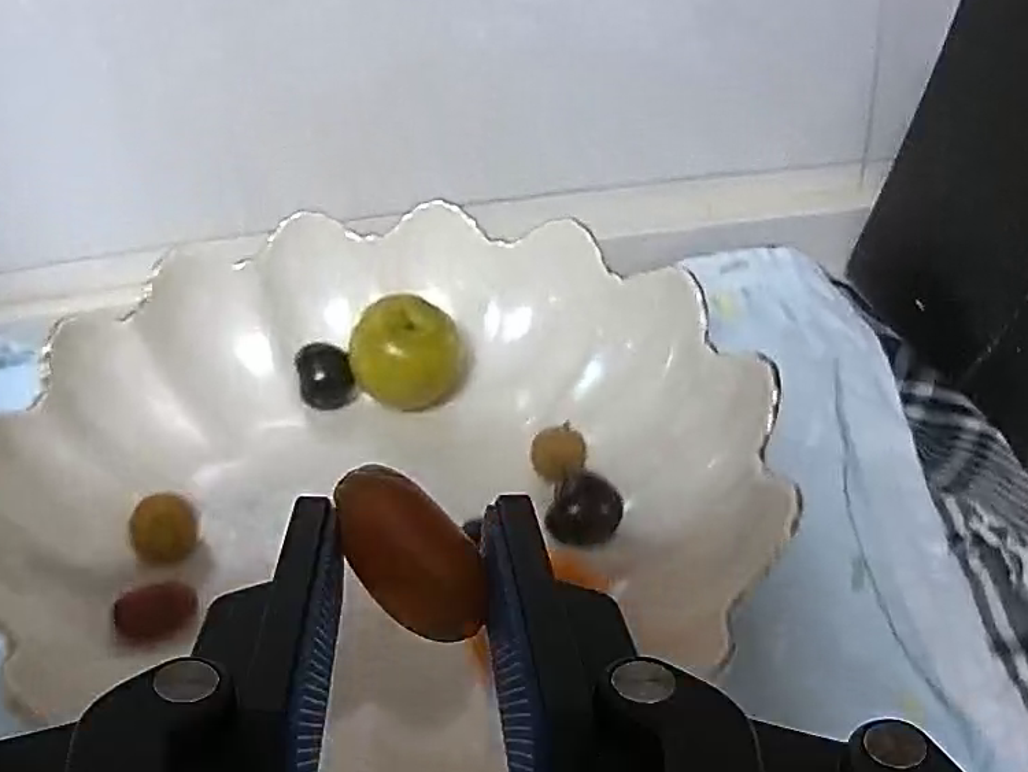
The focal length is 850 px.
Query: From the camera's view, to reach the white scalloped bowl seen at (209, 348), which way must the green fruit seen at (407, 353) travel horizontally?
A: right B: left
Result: B
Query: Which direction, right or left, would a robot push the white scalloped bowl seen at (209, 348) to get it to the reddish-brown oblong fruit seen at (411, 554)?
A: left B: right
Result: B
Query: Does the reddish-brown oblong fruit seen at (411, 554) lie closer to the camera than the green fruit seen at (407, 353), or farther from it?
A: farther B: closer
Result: B
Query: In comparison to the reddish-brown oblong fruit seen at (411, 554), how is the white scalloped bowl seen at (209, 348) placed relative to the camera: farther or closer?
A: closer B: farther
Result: B
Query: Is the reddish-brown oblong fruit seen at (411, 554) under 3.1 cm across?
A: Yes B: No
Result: A
